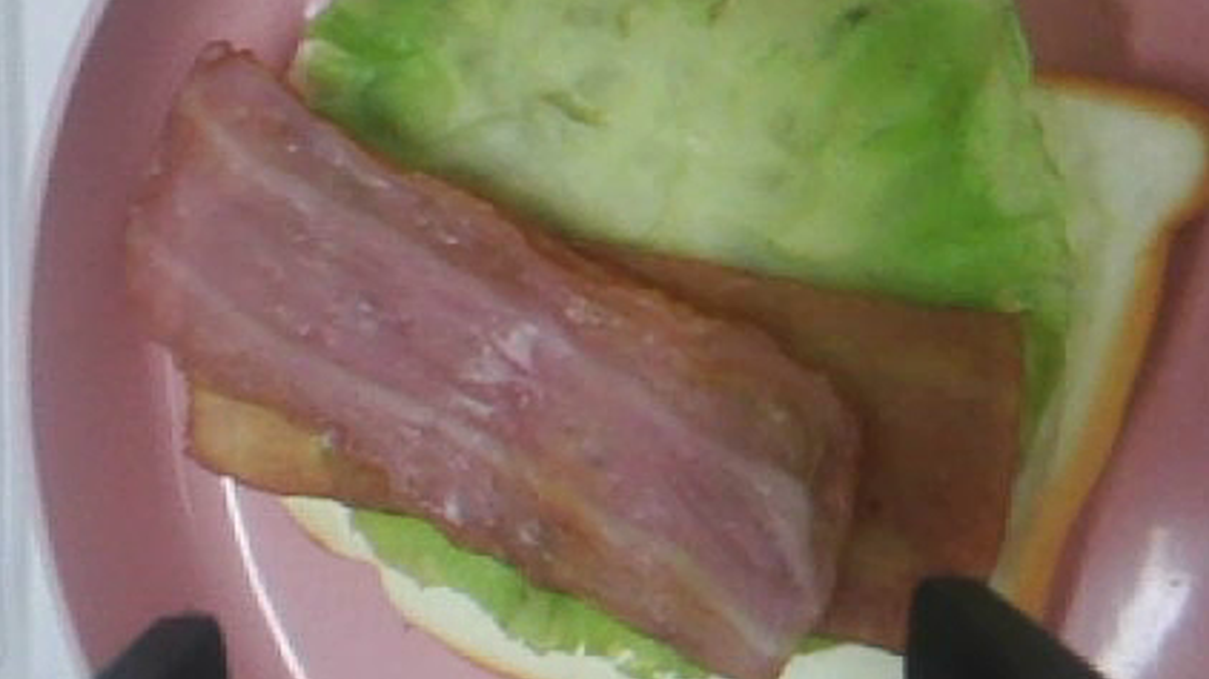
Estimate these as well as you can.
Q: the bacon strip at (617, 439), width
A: 4.4cm
